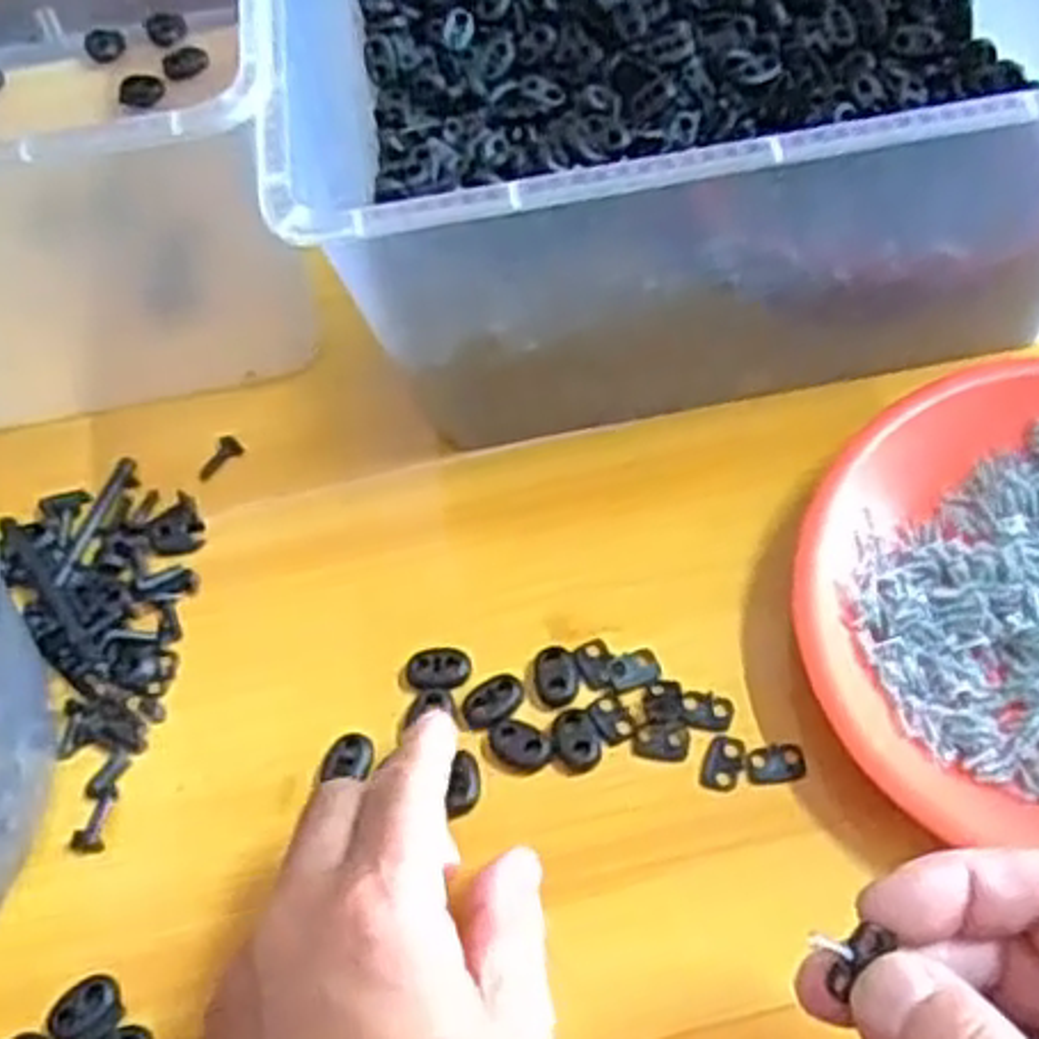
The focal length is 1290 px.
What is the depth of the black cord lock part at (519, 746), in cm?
42.4
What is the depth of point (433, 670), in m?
0.439
